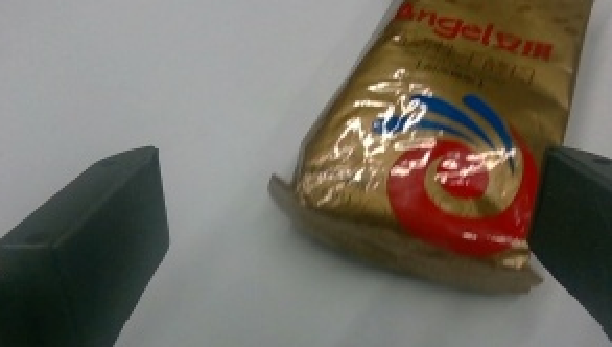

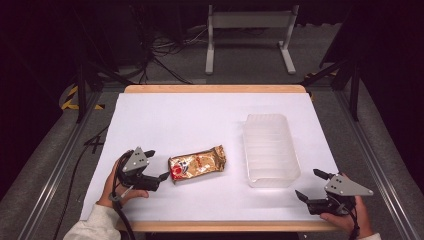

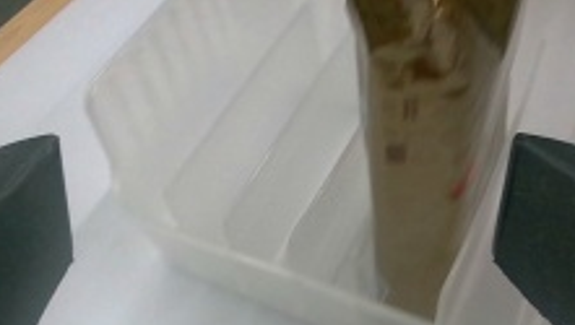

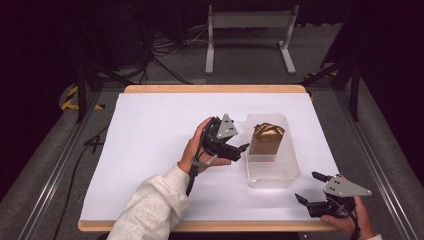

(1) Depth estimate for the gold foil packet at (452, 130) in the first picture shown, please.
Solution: 150mm
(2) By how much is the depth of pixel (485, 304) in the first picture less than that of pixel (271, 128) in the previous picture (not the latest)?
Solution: 165mm
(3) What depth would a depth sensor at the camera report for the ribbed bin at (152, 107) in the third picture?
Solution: 242mm
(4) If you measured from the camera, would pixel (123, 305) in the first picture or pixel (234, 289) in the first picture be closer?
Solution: pixel (123, 305) in the first picture
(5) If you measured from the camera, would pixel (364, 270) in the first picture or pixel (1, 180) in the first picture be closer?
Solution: pixel (364, 270) in the first picture
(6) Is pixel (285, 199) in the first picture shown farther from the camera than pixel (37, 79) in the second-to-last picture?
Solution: no
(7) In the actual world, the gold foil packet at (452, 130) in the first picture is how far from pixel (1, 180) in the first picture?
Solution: 192mm
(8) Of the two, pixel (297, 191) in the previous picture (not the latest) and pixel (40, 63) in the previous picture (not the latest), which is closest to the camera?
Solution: pixel (297, 191) in the previous picture (not the latest)
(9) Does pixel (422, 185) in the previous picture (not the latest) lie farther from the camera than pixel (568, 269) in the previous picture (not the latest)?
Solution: yes
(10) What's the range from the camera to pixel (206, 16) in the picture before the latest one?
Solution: 264mm
